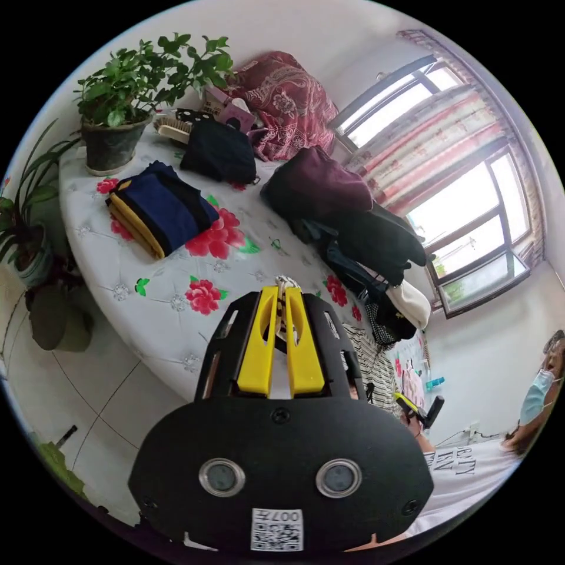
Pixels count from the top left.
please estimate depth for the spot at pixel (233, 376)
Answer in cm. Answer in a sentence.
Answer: Looking through the camera, the spot at pixel (233, 376) is about 6.3 cm away.
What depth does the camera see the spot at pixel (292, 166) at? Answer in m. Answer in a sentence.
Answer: From the viewpoint of this photo, the spot at pixel (292, 166) is 0.482 m away.
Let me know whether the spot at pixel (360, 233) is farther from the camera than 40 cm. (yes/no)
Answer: Yes
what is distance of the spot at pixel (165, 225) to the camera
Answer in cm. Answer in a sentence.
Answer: The range from the camera to the spot at pixel (165, 225) is 27.7 cm.
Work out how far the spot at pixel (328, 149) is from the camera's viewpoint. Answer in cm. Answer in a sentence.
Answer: Measured from the camera, the spot at pixel (328, 149) is 117.8 cm away.
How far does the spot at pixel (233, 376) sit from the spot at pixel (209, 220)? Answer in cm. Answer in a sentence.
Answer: The distance separating the spot at pixel (209, 220) and the spot at pixel (233, 376) is roughly 39.9 cm.
